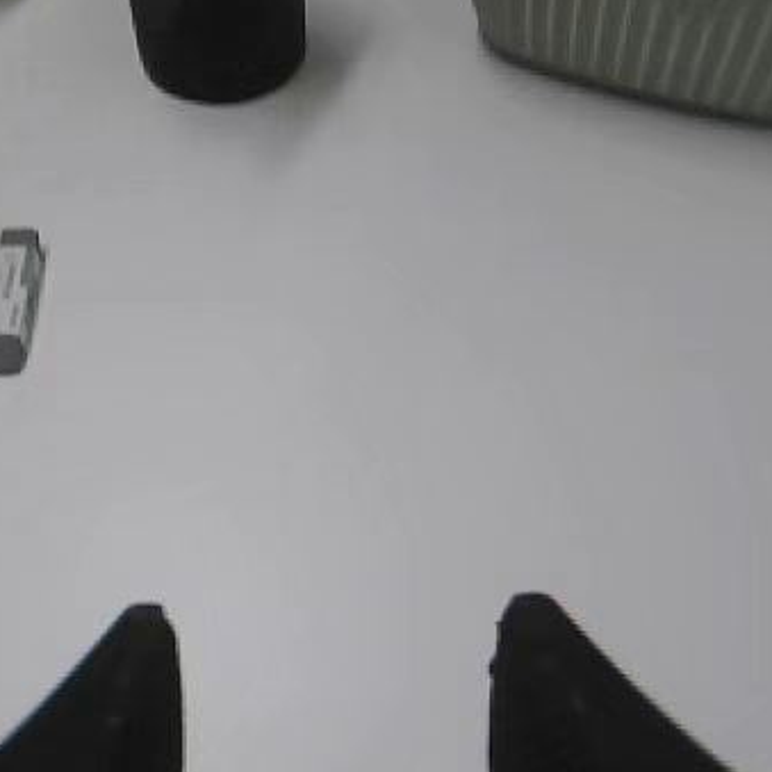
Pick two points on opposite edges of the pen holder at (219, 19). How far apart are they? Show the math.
Real span ~ 7.1 cm
Edges: (135, 27), (304, 27)
Span in pixels = 304 - 135 = 169 px
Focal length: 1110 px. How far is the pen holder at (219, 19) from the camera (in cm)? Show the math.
Distance from the camera = focal length * real span / span in pixels = 1110 * 7.1 / 169 = 46.6 cm
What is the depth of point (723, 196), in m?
0.454
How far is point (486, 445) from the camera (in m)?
0.390
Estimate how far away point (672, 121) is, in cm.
47.8
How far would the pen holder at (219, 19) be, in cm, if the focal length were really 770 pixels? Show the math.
Distance from the camera = focal length * real span / span in pixels = 770 * 7.1 / 169 = 32.3 cm
